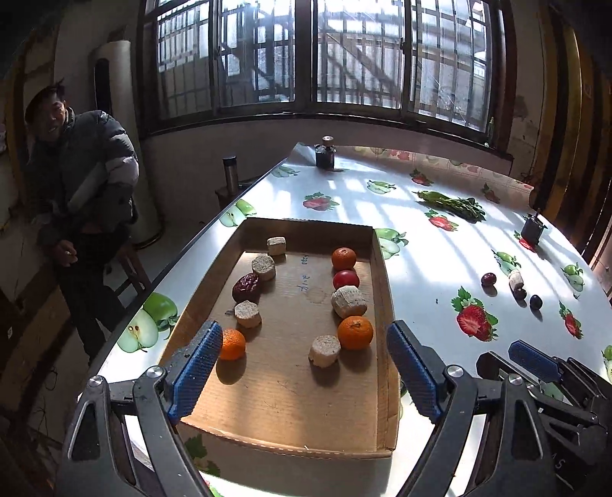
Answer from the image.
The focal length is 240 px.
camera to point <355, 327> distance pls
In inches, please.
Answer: Approx. 8 in.
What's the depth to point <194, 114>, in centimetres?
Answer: Approx. 139 cm.
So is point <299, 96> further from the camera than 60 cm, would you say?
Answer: Yes.
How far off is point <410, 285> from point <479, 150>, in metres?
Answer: Approx. 1.34 m.
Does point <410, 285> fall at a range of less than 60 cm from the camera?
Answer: Yes.
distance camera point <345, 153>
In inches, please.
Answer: Approx. 28 in.
